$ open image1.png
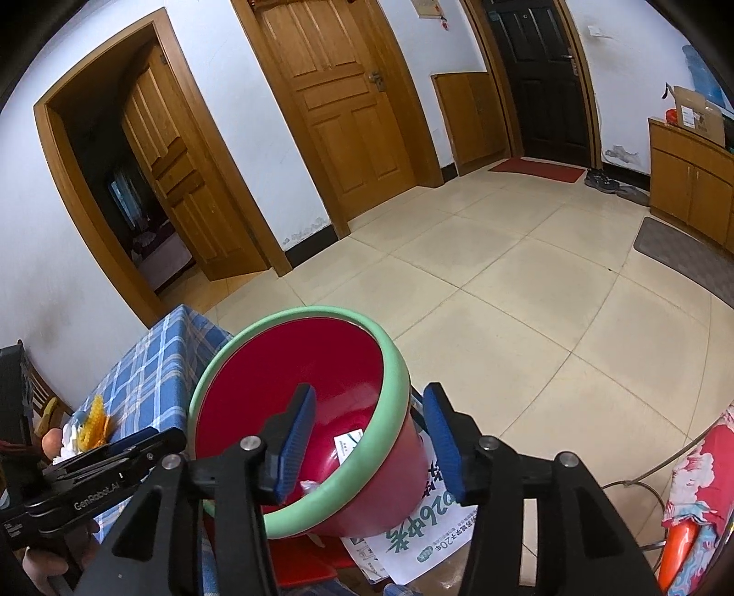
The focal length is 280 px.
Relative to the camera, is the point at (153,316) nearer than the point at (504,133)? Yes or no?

Yes

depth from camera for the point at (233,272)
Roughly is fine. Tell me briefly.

It's 2.0 meters away.

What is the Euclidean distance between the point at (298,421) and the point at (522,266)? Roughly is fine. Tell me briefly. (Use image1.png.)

That's roughly 1.2 meters.

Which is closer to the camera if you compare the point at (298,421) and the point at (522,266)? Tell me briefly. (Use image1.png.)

The point at (298,421), I think.

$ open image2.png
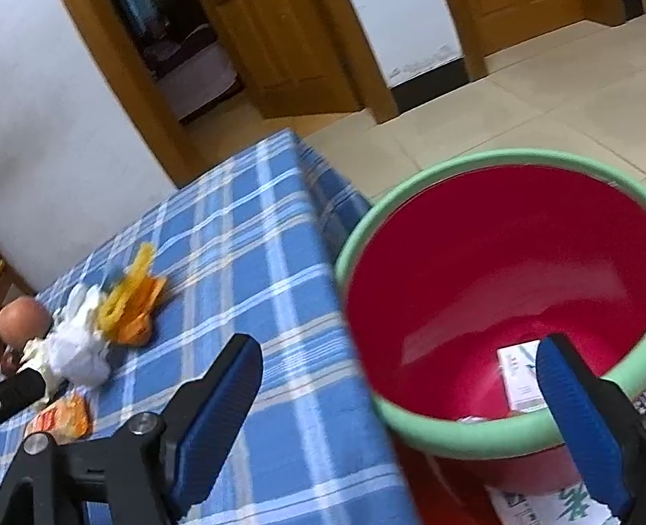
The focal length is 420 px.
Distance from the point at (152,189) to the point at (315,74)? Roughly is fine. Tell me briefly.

It comes to 0.9 meters.

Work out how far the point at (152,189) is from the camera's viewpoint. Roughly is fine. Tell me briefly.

Maybe 1.7 meters.

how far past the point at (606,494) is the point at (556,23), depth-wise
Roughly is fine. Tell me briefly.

1.6 meters behind.

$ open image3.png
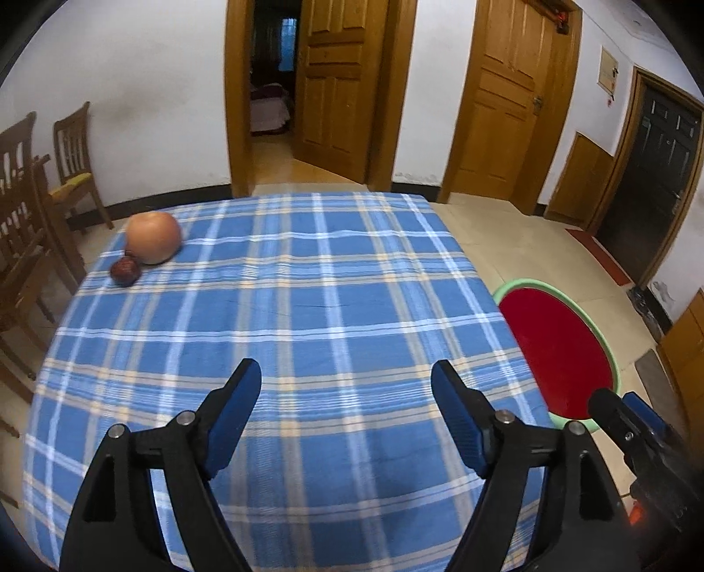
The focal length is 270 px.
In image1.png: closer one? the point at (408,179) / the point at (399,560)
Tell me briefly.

The point at (399,560) sits closer.

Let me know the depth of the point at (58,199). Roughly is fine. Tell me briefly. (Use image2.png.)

It's roughly 1.6 meters from the lens.

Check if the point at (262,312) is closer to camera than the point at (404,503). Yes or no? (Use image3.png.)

No

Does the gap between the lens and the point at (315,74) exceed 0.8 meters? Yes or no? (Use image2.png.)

Yes

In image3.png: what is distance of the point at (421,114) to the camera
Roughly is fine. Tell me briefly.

Close to 1.3 meters.

